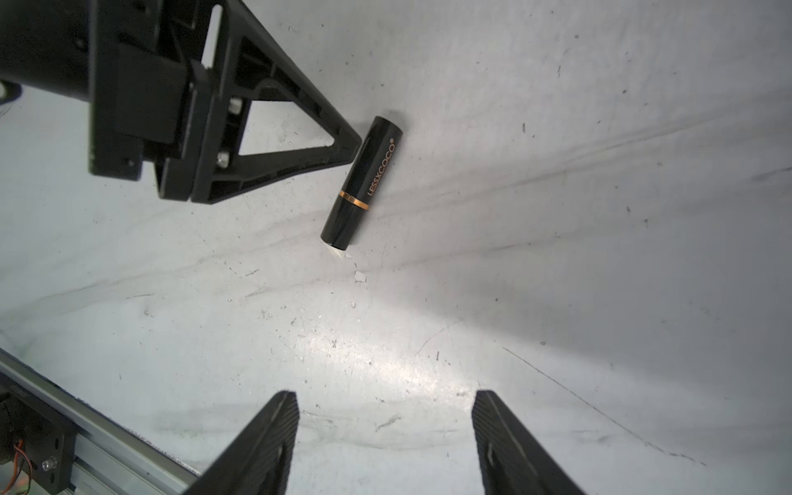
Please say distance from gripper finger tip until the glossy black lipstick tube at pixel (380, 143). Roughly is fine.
About 13 centimeters from the glossy black lipstick tube.
